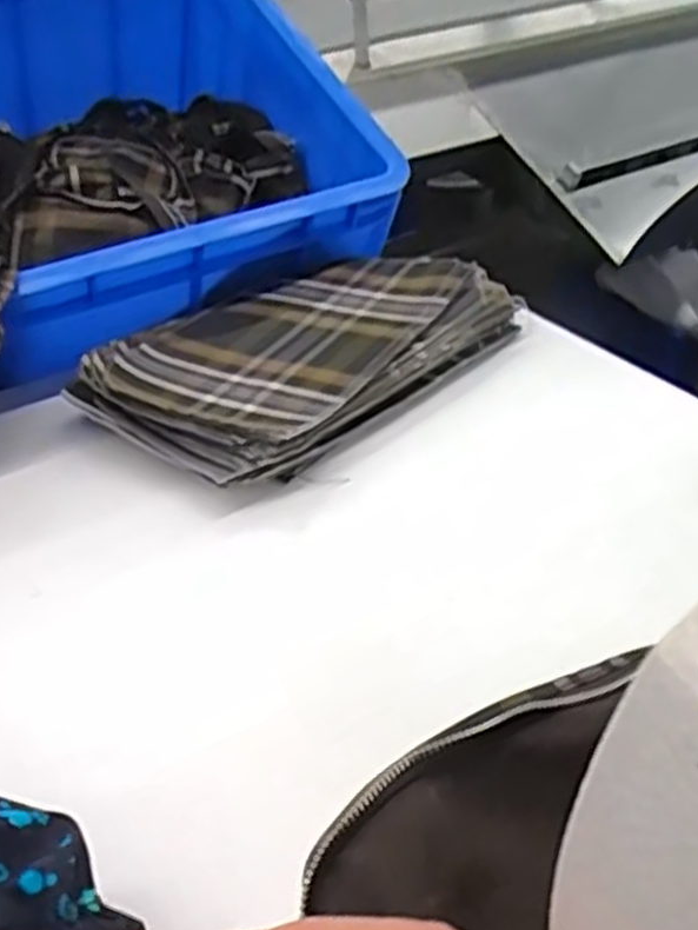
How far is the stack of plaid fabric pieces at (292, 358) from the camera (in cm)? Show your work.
Edge pixels: (97, 422), (507, 289)
True size ~ 29.1 cm
Size in the image = sqrt((507 - 97)**2 + (422 - 289)**2) = 431 px
Focal length ~ 900 px
Distance = focal length * true size / size in the image = 900 * 29.1 / 431 = 60.8 cm
